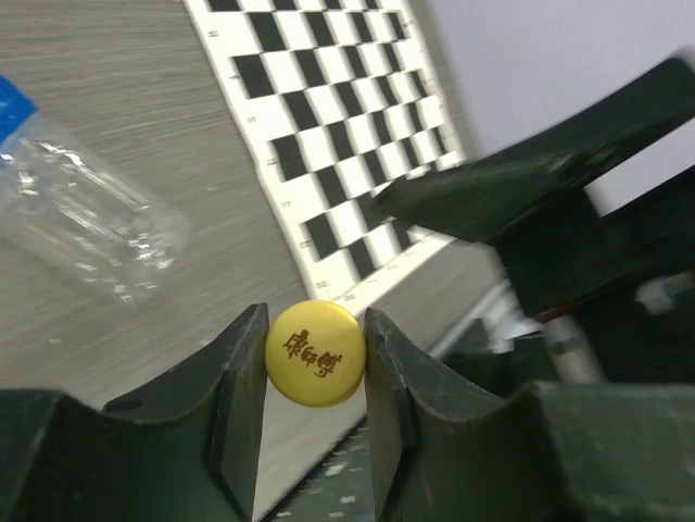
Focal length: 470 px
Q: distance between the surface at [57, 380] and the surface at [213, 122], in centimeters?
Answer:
21.2 cm.
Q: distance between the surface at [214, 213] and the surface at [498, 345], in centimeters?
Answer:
40.7 cm.
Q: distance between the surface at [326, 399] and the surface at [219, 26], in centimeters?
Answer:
35.4 cm.
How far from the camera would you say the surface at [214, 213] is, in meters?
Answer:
0.344 m.
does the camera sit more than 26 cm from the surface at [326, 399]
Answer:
No.
